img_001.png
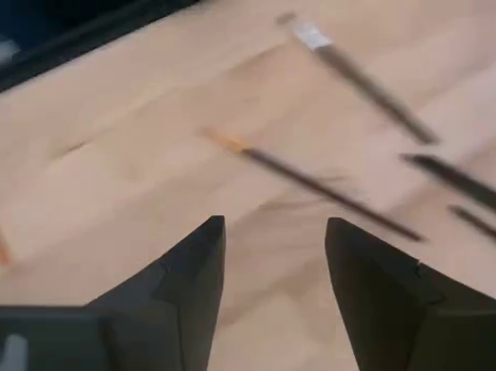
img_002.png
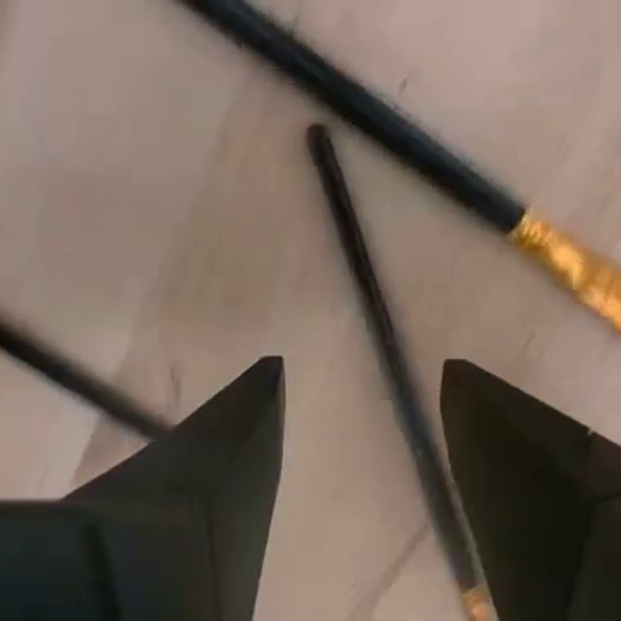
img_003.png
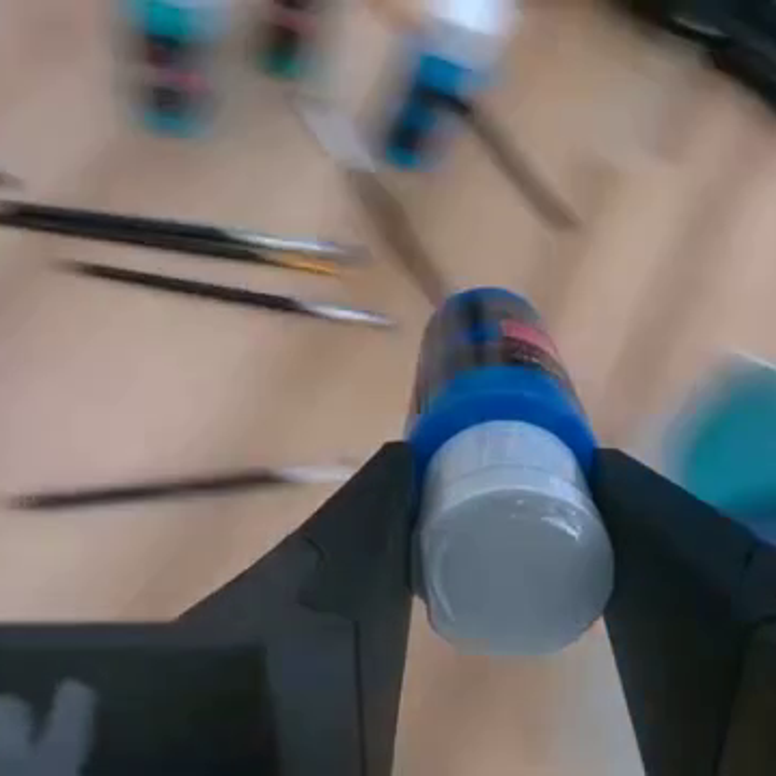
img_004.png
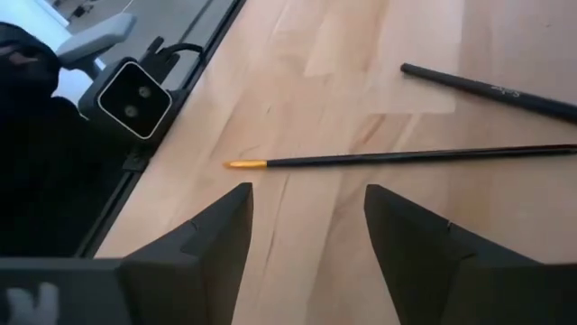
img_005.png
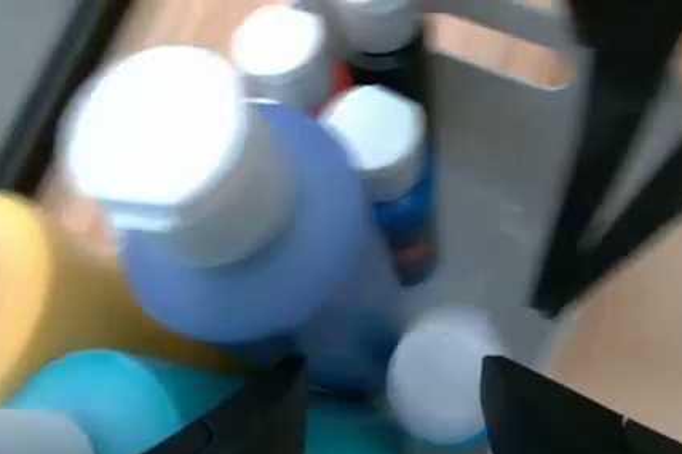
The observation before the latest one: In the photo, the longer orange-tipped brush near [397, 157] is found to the right of the gripper.
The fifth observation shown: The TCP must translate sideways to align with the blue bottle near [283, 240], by 2.1 centimeters to the left.
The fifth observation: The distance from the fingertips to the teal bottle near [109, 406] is 5.6 centimeters.
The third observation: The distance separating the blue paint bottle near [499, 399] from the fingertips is 1.9 centimeters.
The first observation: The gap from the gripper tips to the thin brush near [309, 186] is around 12.7 centimeters.
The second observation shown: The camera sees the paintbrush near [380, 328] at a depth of 12.9 centimeters.
